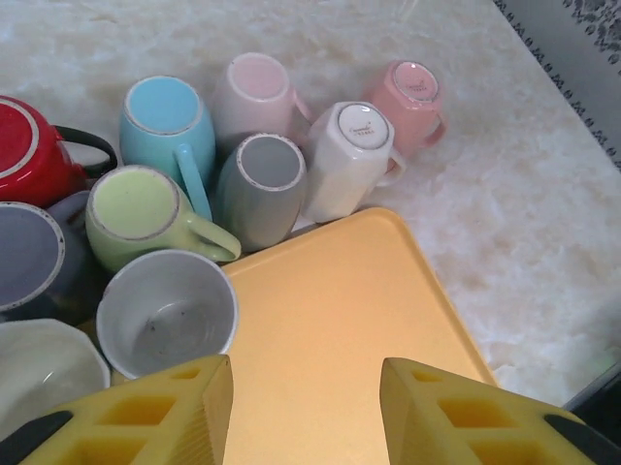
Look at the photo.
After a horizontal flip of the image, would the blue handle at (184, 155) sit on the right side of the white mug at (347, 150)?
Yes

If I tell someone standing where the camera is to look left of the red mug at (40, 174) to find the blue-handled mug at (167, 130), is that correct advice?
No

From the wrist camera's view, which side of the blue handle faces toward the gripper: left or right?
Right

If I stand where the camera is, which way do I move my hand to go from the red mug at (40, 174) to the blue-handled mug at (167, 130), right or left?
Right

